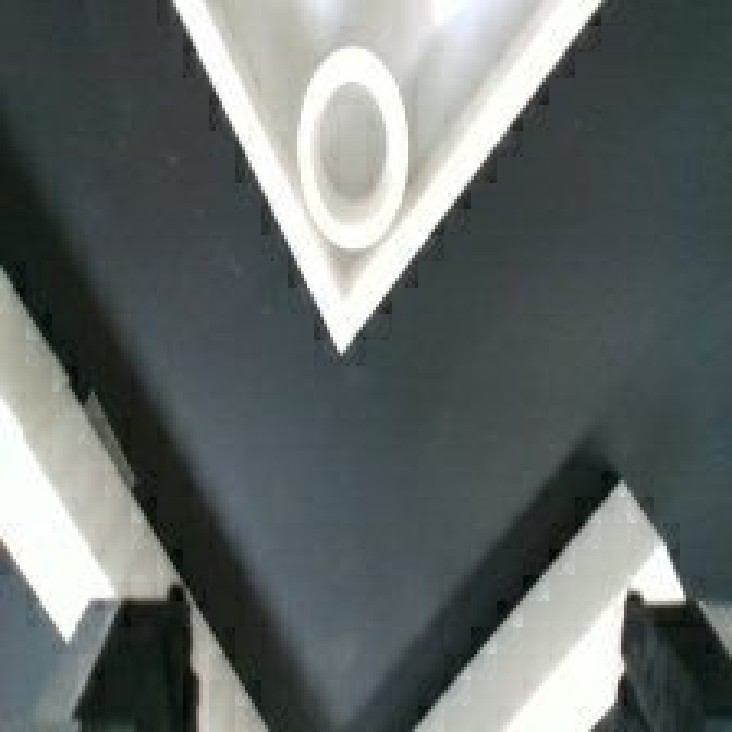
From this vantage point, how far off is the surface at (527,406) in mm? approximately 200 millimetres
Which one is less deep in the scene, the surface at (259,125) or the surface at (214,308)? the surface at (259,125)
How far is the surface at (629,285) from where the picture was taken in mm? approximately 194 millimetres
How far into the scene is the surface at (331,377), counting from the camera in mm? approximately 194 millimetres
depth from camera for the surface at (17,553)
(Unit: mm) approximately 182 millimetres
